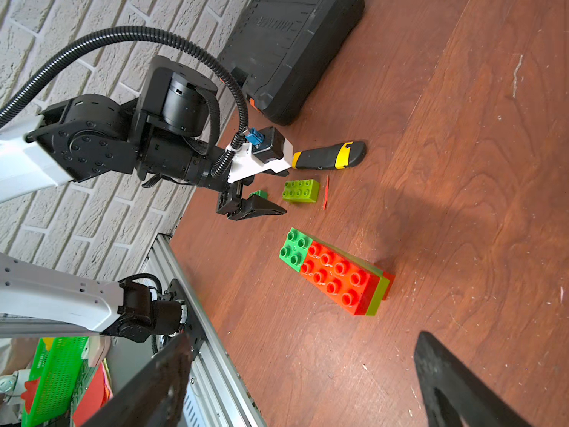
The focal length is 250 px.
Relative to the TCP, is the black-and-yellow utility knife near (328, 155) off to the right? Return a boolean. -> True
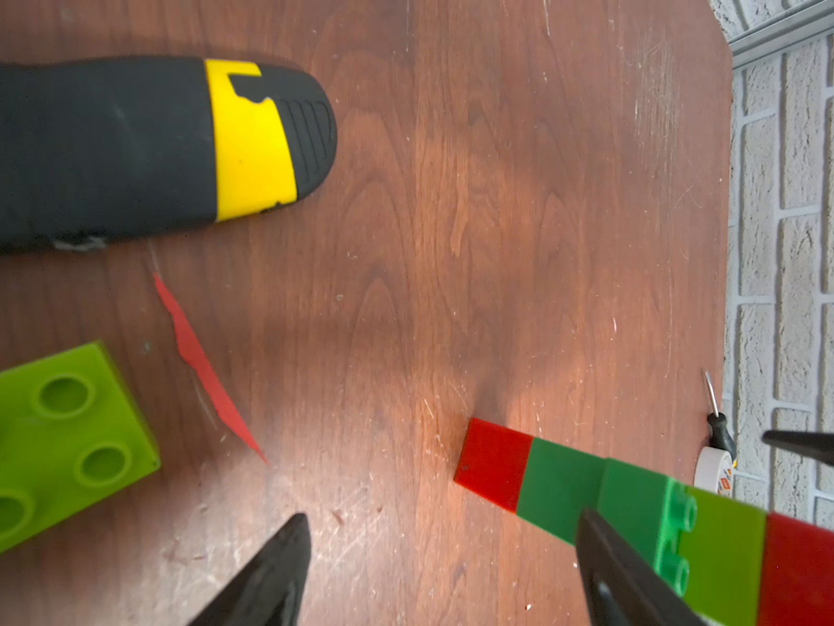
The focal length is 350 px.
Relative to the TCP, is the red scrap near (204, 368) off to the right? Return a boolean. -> False
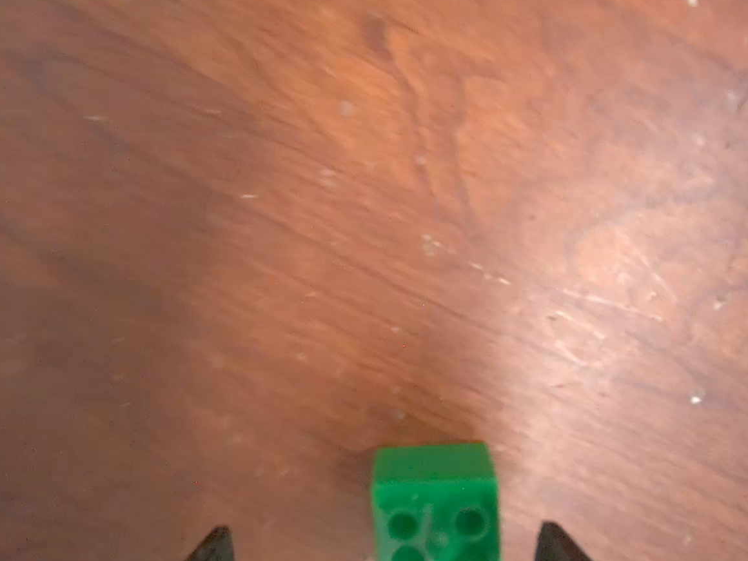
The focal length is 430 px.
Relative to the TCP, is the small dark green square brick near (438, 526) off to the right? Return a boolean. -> True
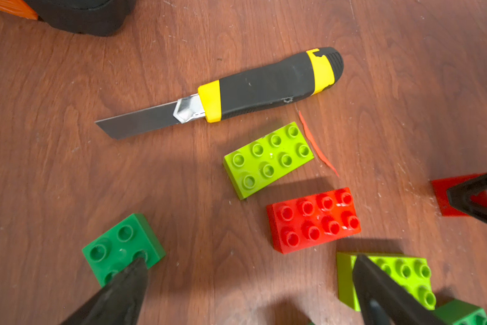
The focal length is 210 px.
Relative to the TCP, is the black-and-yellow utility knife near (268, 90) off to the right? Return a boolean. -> True
